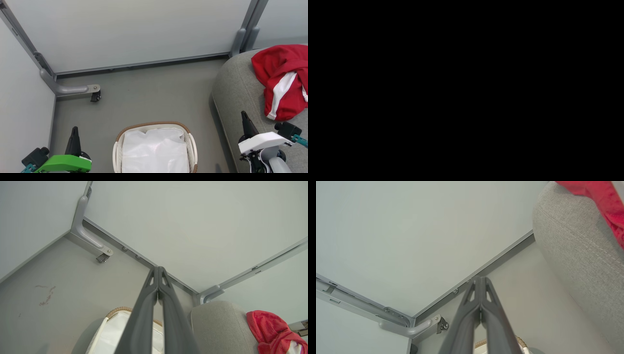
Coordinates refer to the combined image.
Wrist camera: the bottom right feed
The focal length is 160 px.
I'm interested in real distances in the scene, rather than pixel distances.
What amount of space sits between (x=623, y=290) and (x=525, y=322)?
41.8 cm

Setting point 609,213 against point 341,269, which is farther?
point 341,269

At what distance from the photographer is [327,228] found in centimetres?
56.3

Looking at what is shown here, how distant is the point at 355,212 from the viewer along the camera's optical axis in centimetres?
54.8

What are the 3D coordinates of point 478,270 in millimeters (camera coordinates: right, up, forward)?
(42, -17, 779)

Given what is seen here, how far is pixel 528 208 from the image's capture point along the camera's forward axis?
0.619 meters

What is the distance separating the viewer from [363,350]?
2.024 ft

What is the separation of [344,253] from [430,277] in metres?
0.352

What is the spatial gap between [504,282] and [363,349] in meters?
0.634

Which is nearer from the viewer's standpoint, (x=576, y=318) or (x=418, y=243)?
(x=576, y=318)

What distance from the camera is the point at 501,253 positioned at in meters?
0.732

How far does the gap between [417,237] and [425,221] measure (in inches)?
2.94

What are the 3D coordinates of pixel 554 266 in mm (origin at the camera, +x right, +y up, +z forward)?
(171, 2, 313)

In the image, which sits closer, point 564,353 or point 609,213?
point 609,213

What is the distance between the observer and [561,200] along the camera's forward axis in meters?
0.265

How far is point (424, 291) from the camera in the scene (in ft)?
2.676

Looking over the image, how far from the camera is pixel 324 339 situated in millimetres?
540
